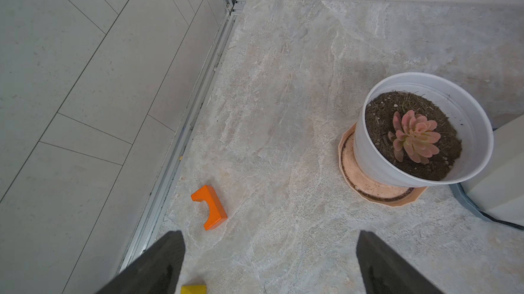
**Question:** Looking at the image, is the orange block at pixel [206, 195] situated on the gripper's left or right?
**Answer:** left

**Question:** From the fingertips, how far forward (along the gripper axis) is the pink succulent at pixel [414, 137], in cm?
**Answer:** 14.6 cm

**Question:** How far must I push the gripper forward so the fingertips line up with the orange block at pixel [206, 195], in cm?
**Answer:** 17.3 cm

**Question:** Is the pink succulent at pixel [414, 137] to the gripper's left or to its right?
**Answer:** right

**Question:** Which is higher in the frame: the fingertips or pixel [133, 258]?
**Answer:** the fingertips

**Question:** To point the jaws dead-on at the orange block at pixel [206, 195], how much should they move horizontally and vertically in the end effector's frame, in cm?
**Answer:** 10.2 cm left, 14.6 cm down

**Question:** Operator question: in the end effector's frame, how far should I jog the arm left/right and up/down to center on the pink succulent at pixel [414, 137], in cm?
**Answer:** 17.6 cm right, 3.2 cm down

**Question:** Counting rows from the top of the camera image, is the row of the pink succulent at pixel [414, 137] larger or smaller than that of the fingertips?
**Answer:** smaller

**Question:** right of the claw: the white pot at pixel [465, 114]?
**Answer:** yes

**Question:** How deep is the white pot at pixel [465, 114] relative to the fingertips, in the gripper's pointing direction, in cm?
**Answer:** 15.3 cm

